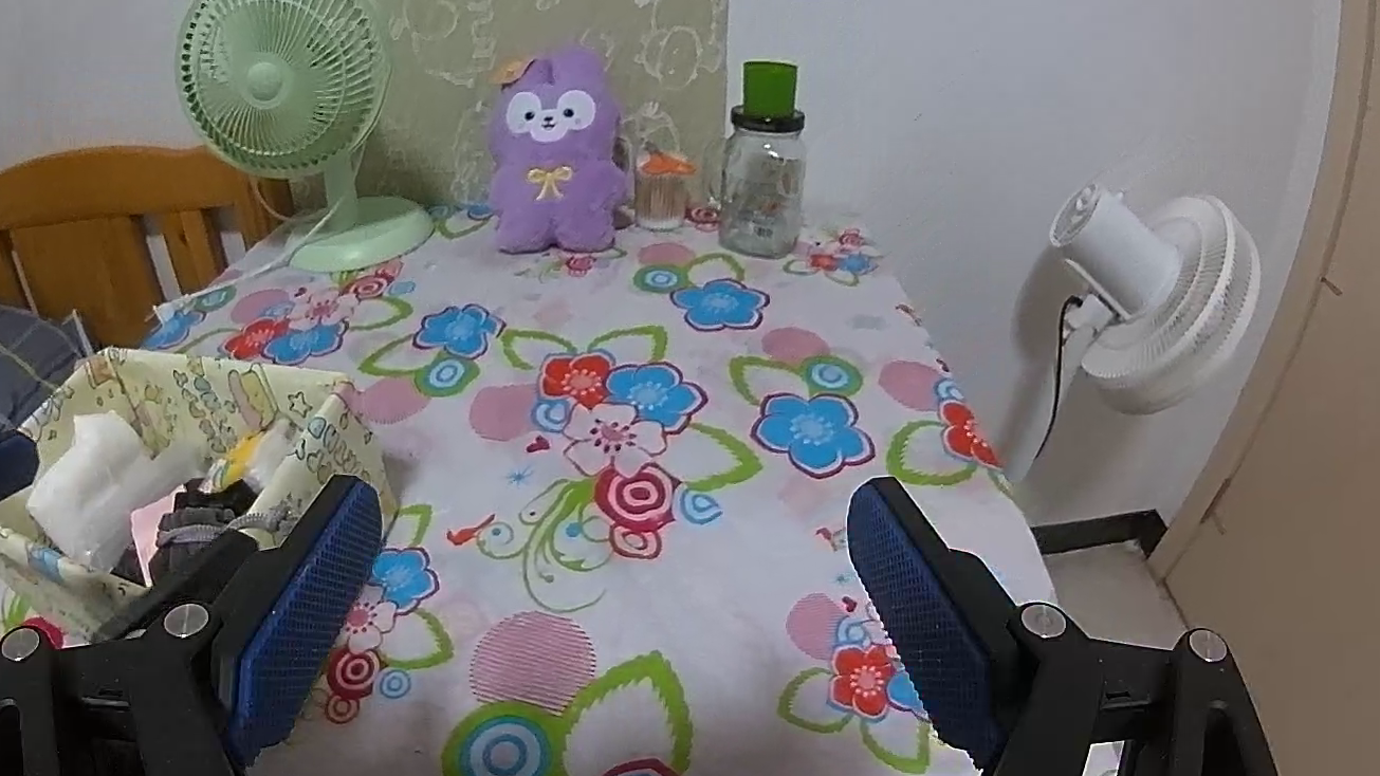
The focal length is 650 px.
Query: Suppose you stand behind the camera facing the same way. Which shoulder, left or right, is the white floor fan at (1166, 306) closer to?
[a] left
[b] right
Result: [b] right
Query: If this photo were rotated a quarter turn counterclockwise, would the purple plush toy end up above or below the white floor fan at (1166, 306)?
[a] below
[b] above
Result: [a] below
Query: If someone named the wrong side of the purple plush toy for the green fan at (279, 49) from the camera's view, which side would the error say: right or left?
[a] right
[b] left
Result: [a] right
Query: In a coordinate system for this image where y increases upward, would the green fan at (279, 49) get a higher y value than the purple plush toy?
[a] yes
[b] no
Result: [a] yes
